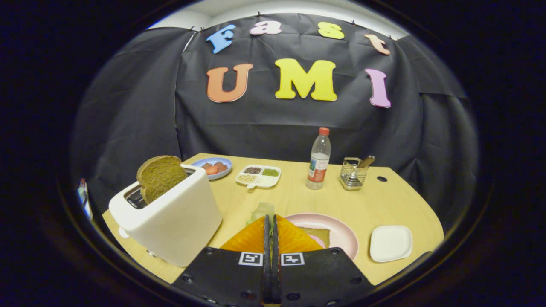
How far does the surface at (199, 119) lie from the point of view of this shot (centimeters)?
76.7
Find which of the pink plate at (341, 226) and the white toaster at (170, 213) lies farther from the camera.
pink plate
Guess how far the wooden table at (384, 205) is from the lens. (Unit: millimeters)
324
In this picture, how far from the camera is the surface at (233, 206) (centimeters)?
38.3
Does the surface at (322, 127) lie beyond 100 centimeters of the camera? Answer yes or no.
No
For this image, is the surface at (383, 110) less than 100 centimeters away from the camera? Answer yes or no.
Yes
